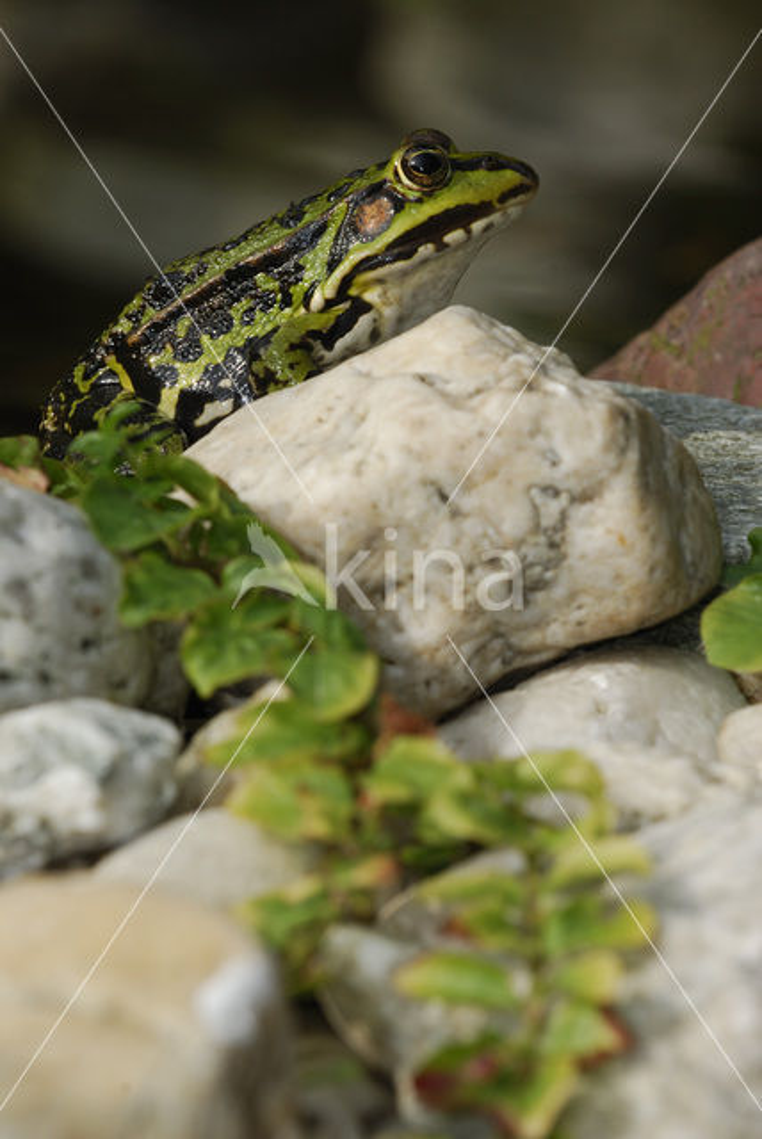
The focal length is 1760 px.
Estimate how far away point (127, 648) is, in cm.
20.0
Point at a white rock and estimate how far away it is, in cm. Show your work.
Position in the image: (510, 508)
Endpoints: (210, 433), (716, 565)
Apparent size = √((716 - 210)² + (565 - 433)²) = 523 px
Physical size ≈ 6.3 cm
Distance from the camera = focal length · physical size / apparent size = 1760 · 6.3 / 523 = 21.2 cm
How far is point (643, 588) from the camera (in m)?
0.216
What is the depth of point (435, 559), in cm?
21.0
